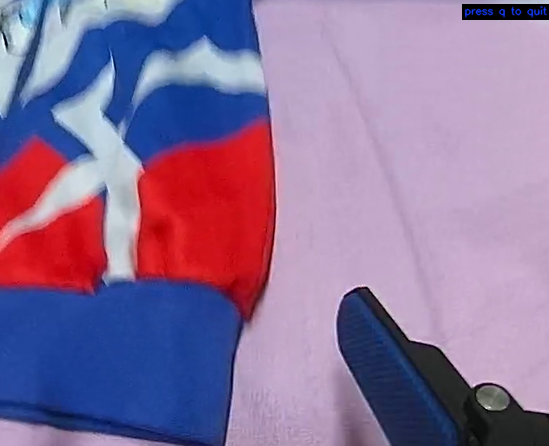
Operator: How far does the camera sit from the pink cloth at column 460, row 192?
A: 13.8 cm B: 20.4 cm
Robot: B
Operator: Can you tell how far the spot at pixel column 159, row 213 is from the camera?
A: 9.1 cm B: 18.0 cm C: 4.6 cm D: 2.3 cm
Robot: B
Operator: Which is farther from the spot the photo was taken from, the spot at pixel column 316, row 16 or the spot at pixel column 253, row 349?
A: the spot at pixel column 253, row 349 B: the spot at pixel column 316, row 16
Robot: B
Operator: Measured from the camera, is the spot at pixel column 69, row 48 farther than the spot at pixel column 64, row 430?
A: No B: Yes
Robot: B
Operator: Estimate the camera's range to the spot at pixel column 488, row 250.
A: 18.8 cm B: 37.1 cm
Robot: A
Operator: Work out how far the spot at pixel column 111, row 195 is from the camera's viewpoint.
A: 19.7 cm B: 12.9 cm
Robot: A
